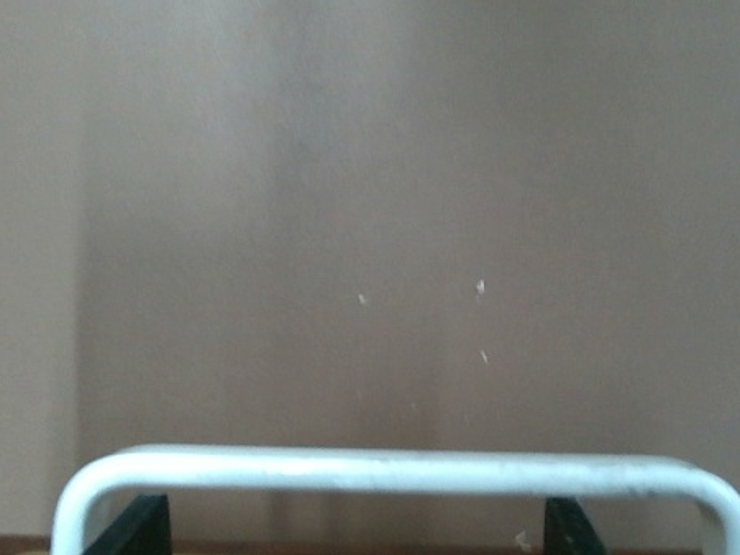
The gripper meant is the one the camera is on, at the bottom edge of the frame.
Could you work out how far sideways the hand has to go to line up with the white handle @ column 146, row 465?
Left 4.9 cm.
